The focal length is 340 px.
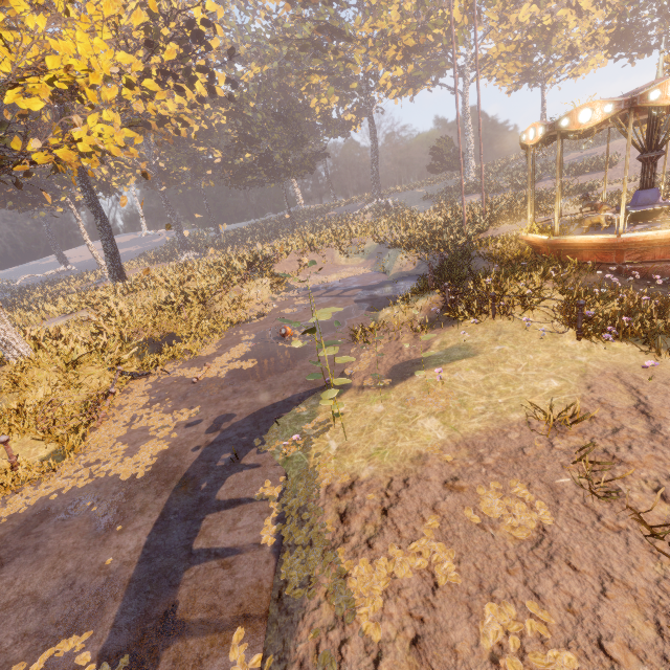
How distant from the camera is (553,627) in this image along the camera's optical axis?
9.57ft

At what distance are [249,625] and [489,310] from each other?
8392mm

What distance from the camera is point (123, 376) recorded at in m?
12.0

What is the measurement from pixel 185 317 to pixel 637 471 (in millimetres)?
17442

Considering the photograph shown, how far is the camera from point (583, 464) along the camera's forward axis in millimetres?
3967

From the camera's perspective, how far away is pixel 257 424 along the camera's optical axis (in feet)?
25.5

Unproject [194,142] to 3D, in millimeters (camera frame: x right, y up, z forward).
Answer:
(-21869, 29837, 52031)

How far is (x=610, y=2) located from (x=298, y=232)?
4145cm

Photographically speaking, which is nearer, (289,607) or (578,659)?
(578,659)

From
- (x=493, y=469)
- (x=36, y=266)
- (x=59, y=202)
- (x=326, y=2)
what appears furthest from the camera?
(x=36, y=266)

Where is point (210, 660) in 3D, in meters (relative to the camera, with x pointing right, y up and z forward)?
(-1.34, -3.51, 3.61)

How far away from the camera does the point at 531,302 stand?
28.6ft

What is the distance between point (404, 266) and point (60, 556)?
1825cm

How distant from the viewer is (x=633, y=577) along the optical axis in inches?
123

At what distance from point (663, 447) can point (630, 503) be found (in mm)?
1203

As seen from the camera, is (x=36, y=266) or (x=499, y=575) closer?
(x=499, y=575)

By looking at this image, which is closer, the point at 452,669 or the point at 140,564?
the point at 452,669

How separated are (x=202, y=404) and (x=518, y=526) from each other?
7.90m

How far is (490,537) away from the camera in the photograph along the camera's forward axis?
3.76 metres

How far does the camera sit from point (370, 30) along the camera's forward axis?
113 feet

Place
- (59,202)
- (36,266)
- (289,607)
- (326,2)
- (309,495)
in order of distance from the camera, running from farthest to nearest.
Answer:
(36,266)
(59,202)
(326,2)
(309,495)
(289,607)

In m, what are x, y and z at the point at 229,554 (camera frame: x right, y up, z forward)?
(-1.49, -3.11, 4.76)

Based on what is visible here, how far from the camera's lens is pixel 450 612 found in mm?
3178
